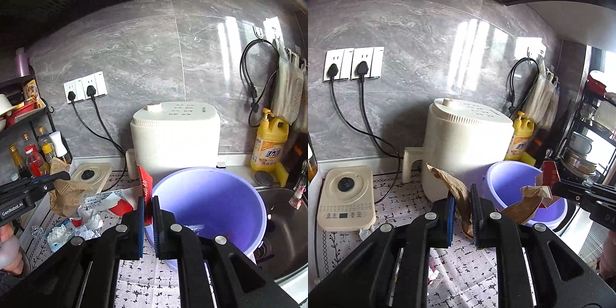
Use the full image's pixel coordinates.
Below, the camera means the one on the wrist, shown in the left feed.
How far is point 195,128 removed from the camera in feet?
0.830

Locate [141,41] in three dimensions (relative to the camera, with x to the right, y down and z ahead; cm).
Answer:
(-3.3, -35.5, 35.7)

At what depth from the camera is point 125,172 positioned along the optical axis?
565mm

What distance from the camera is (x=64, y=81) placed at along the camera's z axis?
1.418 ft

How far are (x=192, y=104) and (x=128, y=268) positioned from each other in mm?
431

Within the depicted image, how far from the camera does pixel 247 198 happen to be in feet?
0.688

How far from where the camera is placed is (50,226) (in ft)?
1.116

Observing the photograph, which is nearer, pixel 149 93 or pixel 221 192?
pixel 221 192

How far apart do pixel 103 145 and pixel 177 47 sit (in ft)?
1.497

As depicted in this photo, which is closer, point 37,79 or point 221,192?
point 221,192

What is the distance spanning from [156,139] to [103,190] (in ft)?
0.991

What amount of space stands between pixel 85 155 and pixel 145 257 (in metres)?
0.496

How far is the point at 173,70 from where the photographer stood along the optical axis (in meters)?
0.401

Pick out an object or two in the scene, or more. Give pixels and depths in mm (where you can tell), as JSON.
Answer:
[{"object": "yellow sponge", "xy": [282, 173]}, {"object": "yellow dish soap bottle", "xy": [269, 142], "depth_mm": 388}, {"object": "patterned counter mat", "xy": [142, 279], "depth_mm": 220}, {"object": "purple bucket", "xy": [212, 196], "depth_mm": 279}, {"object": "steel sink", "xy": [293, 218]}, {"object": "printed paper slip", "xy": [99, 201]}]

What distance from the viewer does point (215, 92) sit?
418mm

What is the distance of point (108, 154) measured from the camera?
584mm

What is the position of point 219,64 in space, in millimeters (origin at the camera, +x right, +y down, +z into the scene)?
(210, -287, 367)

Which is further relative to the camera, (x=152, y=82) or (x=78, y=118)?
(x=78, y=118)
